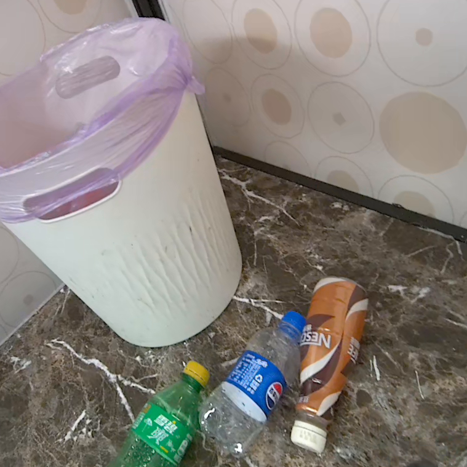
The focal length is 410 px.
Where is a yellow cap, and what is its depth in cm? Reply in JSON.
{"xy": [197, 373], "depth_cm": 46.1}
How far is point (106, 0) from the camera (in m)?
0.657
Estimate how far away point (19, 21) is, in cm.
58.9
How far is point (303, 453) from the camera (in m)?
0.412
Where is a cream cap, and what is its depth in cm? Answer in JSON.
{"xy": [310, 434], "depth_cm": 39.0}
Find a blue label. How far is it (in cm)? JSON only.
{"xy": [251, 391], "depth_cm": 41.2}
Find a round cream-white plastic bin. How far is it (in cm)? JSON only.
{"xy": [162, 262], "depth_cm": 44.4}
